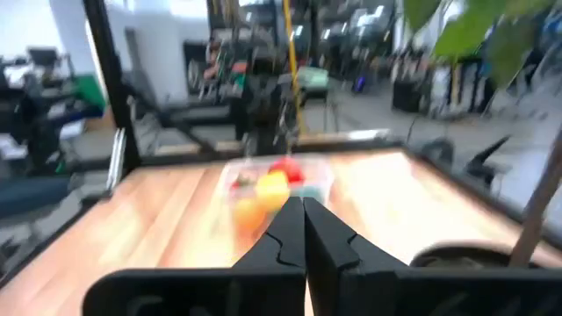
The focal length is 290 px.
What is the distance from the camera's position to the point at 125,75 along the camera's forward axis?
693mm

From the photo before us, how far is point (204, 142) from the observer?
75.5 centimetres

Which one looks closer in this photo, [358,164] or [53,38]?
[358,164]

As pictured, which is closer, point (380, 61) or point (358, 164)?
point (358, 164)

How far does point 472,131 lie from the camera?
379.7 cm

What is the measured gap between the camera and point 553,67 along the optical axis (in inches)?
168.70

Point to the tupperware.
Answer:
(277, 179)

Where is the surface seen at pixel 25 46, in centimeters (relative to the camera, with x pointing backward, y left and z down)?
(-408.5, 369.0, -164.9)

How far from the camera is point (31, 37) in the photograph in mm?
4111

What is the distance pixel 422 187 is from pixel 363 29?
555.5cm

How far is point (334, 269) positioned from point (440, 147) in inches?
28.53

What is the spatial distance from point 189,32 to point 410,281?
17.299ft

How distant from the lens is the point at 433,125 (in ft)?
13.574

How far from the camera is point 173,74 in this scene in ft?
15.413

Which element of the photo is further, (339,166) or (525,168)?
(525,168)

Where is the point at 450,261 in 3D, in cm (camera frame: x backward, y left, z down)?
(-24.0, -14.5, 8.6)

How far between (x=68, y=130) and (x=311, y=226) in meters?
0.967

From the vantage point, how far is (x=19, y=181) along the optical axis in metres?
0.694
